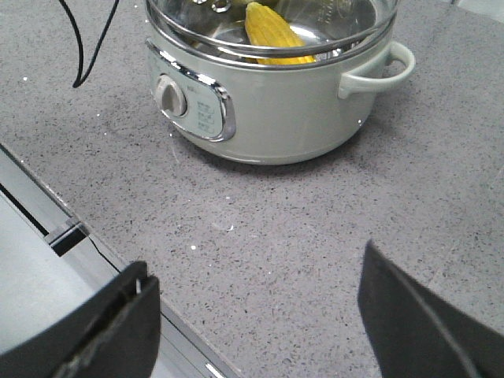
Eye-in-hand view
Distance from the fingertips to the pot at column 268, row 103: 9.1 in.
In this image, the corn at column 272, row 35 sits on the gripper's right.
Seen from the wrist camera, the corn at column 272, row 35 sits off the gripper axis vertically, at 2.7 in up.
